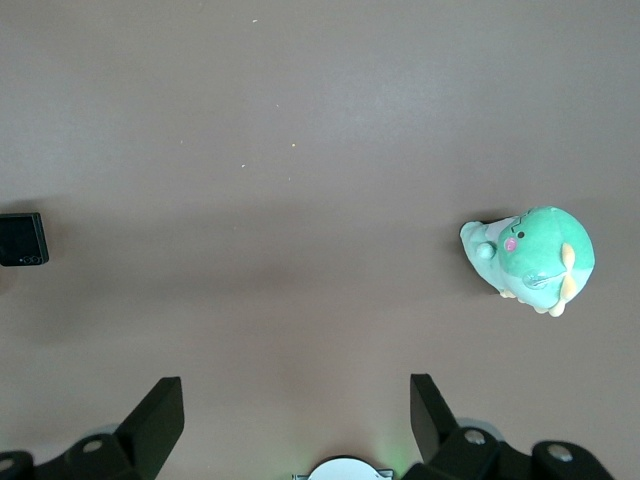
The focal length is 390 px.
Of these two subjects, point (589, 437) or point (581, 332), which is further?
point (589, 437)

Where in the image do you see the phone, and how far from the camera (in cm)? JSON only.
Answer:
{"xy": [22, 240], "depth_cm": 60.2}

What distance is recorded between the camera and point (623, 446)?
0.70 meters

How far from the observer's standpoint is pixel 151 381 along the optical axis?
2.232 feet

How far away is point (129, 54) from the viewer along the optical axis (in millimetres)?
550

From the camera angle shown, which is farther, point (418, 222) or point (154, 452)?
point (418, 222)

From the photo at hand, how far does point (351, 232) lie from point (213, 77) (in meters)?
0.31

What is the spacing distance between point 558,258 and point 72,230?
0.69 m

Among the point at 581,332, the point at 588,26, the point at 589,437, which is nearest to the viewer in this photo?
the point at 588,26

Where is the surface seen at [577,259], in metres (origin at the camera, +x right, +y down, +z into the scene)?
(0.287, 0.020, 0.432)

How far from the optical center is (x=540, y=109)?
0.56m

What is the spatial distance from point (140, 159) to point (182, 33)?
19.2cm

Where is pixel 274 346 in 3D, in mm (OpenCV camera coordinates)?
(-82, 179, 659)

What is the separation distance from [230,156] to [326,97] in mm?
167

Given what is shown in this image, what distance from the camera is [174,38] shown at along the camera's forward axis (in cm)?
54.4

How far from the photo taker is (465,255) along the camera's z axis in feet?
2.01

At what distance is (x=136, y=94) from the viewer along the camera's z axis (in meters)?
0.56

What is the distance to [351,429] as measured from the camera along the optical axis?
0.70m
